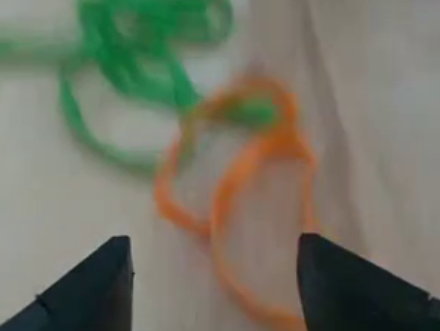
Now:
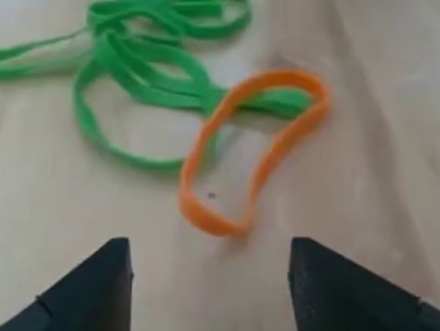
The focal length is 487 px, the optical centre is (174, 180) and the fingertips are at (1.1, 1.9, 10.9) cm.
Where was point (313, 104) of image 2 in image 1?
[284, 117]
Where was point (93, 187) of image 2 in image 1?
[76, 180]
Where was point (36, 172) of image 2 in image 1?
[22, 161]
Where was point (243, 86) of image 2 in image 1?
[222, 95]
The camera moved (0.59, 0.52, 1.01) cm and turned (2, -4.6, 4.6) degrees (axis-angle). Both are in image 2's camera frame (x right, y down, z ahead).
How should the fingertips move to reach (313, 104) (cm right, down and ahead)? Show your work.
Same point in image 1: (284, 117)
Lens distortion: small
Corrected for the turn = (284, 117) rotated by (-2, 4.6, -4.6) degrees = (320, 123)
Disparity in y = 123 − 104 = 19 px
Pixels from centre = 123 − 180 = -57 px
Depth = (focal length × move down − pixels from centre × move ahead) ÷ disparity = (487 × 0.52 − (-57) × 1.01) ÷ 19 = (253.24 − (-57.57)) ÷ 19 = 310.81 ÷ 19 = 16.4 cm
Right of the camera = (x − centre x) × depth ÷ focal length = (313 − 174) × 16.4 ÷ 487 = 4.7 cm
Down from the camera = (y − centre y) × depth ÷ focal length = (104 − 180) × 16.4 ÷ 487 = -2.6 cm
Offset = (right, down, depth) − fingertips = (4.7, -2.6, 16.4) − (1.1, 1.9, 10.9) = (3.6, -4.5, 5.5) cm
Would closing now pinch that exact spot? no
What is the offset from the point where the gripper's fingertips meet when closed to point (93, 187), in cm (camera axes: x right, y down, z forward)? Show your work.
Same point in image 1: (76, 180)
Lens distortion: small
Corrected for the turn = (76, 180) rotated by (-2, 4.6, -4.6) degrees = (117, 203)
Disparity in x = 117 − 93 = 24 px
Pixels from centre = 117 − 174 = -57 px
Depth = (focal length × move right − pixels from centre × move ahead) ÷ disparity = (487 × 0.59 − (-57) × 1.01) ÷ 24 = (287.33 − (-57.57)) ÷ 24 = 344.9 ÷ 24 = 14.4 cm
Right of the camera = (x − centre x) × depth ÷ focal length = (93 − 174) × 14.4 ÷ 487 = -2.4 cm
Down from the camera = (y − centre y) × depth ÷ focal length = (187 − 180) × 14.4 ÷ 487 = 0.2 cm
Offset = (right, down, depth) − fingertips = (-2.4, 0.2, 14.4) − (1.1, 1.9, 10.9) = (-3.5, -1.7, 3.5) cm
Would closing now pinch that exact spot? no
